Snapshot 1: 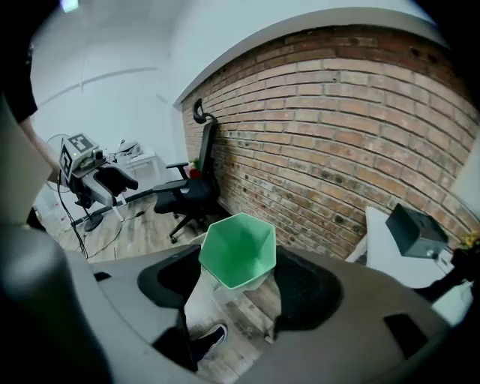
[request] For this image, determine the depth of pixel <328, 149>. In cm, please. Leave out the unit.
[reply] 39.2
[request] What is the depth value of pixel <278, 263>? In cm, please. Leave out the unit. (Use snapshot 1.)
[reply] 7.7
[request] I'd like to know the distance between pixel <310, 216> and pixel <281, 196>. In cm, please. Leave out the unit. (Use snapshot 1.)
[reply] 20.5
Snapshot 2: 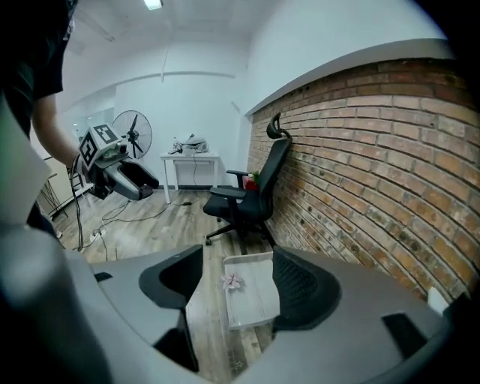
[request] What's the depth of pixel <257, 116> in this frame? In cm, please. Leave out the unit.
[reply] 151.2
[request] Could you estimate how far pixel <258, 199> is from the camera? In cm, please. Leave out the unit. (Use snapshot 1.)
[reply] 83.7
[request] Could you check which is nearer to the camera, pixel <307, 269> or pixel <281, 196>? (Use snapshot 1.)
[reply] pixel <307, 269>
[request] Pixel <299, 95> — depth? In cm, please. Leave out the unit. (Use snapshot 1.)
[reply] 38.7
